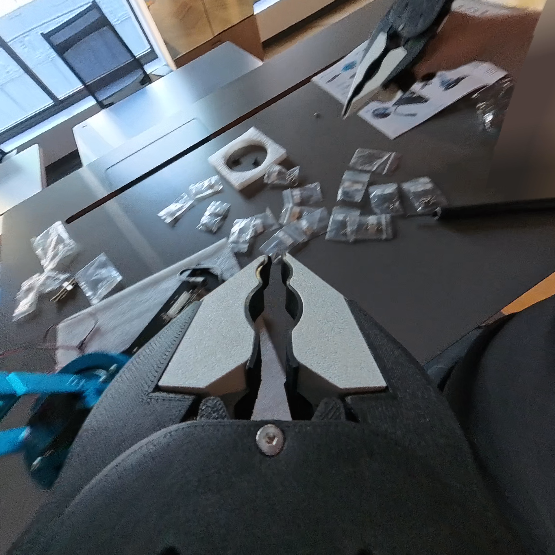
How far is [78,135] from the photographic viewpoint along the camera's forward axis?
4.858 ft

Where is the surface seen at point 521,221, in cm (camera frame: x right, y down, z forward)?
(32.5, -7.5, 31.0)

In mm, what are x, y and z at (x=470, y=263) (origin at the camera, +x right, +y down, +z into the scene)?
(249, -18, 301)

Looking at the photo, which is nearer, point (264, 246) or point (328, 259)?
point (328, 259)

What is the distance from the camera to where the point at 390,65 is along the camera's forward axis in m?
0.324

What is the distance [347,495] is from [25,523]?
0.461 meters

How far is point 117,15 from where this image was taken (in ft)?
7.601

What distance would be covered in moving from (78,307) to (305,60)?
2.457 feet

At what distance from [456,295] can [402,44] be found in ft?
1.123

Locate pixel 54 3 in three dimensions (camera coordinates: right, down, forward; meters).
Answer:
(-1.995, -2.447, 2.080)

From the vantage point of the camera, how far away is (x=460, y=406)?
26.3cm

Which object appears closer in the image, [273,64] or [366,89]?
[366,89]

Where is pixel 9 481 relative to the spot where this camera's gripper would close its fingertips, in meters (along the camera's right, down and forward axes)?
(-0.342, 0.276, 0.145)

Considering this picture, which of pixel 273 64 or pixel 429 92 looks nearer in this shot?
pixel 429 92

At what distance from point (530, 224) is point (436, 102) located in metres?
0.281

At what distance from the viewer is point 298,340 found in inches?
3.07

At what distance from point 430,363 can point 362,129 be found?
41.9 centimetres

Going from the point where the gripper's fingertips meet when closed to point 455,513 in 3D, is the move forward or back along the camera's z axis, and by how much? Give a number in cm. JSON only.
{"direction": "back", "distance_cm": 11.2}

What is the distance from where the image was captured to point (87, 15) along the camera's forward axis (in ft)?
5.073

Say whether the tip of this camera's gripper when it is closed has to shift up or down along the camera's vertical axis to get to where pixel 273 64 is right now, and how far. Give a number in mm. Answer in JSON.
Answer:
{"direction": "up", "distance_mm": 544}

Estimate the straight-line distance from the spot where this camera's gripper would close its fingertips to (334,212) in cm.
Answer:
25.5

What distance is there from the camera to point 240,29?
232.1cm

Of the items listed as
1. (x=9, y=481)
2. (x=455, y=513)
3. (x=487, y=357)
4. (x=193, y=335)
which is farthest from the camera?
(x=9, y=481)

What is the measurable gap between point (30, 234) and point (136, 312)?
380 millimetres

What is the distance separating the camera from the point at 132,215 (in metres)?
0.471

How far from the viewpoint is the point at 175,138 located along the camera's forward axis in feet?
1.830

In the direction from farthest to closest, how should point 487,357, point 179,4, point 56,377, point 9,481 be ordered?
1. point 179,4
2. point 9,481
3. point 487,357
4. point 56,377
